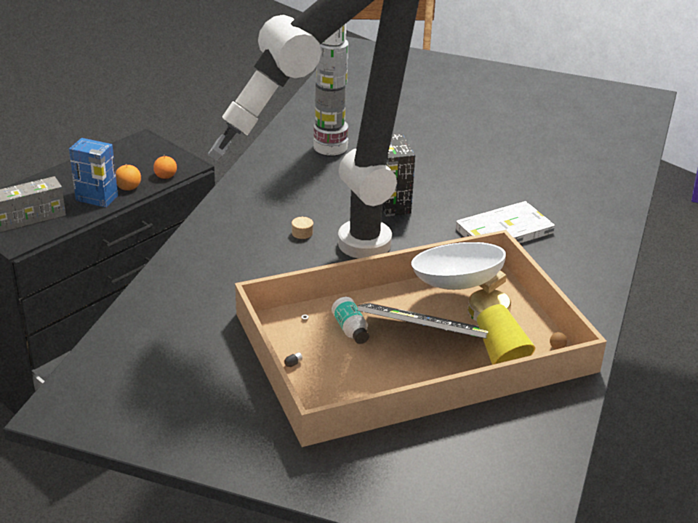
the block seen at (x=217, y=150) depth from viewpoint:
6.9 ft
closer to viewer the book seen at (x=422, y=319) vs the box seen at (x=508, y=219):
the book
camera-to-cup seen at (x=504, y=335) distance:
6.8 ft
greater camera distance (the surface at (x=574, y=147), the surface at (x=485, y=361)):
the surface at (x=574, y=147)
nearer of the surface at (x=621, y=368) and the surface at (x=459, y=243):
the surface at (x=459, y=243)
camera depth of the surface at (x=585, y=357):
6.8 ft
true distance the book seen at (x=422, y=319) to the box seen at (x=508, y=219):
1.8 ft
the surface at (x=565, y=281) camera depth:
7.7 ft
